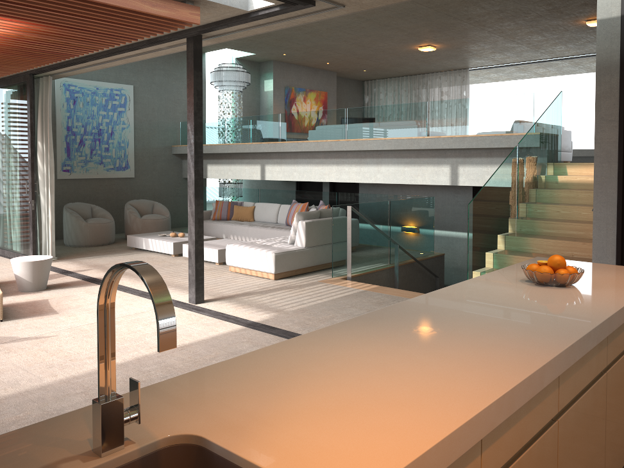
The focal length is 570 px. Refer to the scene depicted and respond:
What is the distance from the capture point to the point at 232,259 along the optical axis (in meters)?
8.02

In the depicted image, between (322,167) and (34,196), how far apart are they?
4944mm

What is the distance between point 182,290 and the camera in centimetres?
698

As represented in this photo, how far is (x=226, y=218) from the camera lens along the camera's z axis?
1137 cm

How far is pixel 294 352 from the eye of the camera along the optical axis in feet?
6.52

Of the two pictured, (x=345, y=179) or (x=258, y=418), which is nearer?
(x=258, y=418)

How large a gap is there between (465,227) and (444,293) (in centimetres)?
810

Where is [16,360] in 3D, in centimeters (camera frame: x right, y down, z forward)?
(-235, 100, 462)

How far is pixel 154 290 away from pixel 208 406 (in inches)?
21.6

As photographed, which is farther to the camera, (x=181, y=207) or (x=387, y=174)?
(x=181, y=207)

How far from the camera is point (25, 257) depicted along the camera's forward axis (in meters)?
7.15

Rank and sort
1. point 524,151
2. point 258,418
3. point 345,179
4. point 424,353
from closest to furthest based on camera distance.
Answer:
1. point 258,418
2. point 424,353
3. point 524,151
4. point 345,179

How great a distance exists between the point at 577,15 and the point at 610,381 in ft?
31.7

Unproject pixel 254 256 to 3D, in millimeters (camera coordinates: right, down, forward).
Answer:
(-779, 294, 7713)

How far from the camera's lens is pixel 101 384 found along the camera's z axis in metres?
1.30

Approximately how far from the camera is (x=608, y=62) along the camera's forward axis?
4660 millimetres

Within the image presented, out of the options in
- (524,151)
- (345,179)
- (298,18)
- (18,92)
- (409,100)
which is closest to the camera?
(298,18)

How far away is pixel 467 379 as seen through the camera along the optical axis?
5.71ft

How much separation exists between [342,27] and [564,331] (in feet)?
33.0

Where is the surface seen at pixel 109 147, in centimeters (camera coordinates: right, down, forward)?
(-436, -186, 1214)

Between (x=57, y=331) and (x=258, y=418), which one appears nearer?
(x=258, y=418)

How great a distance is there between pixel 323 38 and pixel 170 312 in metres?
11.9

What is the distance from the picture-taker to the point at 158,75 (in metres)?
12.9
